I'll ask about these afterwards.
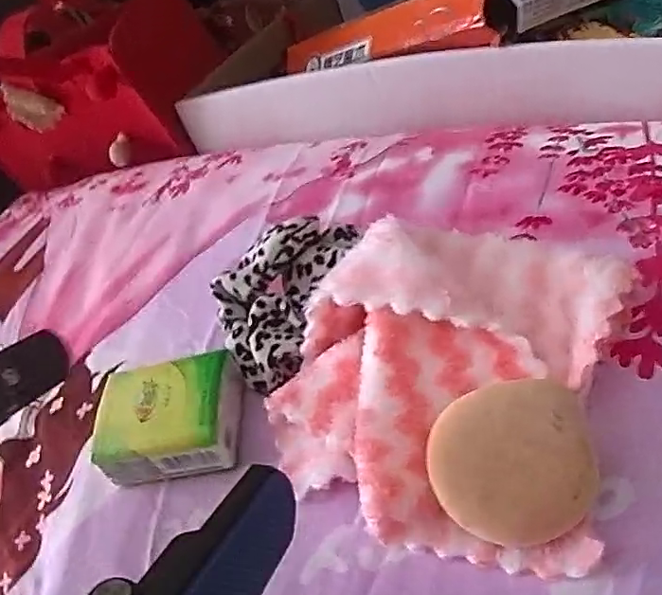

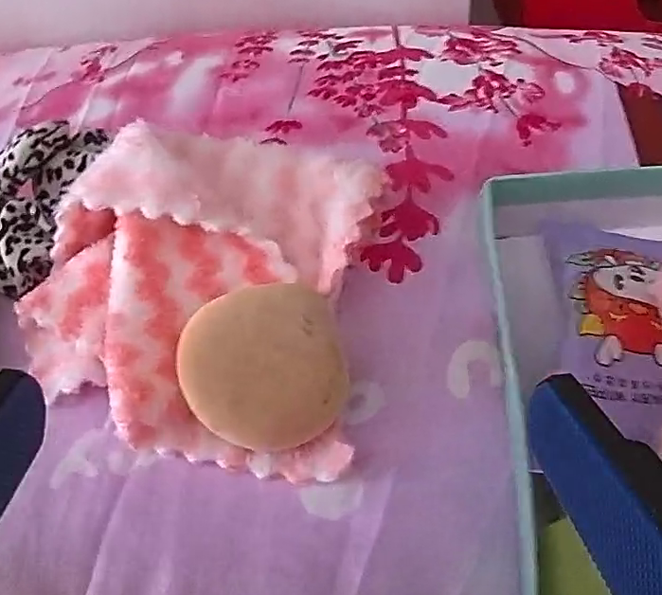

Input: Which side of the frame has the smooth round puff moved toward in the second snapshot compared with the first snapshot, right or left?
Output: left
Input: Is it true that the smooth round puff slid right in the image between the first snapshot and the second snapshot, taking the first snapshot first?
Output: no
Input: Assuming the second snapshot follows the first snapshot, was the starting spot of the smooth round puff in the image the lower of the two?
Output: yes
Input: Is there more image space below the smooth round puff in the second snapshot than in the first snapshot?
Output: yes
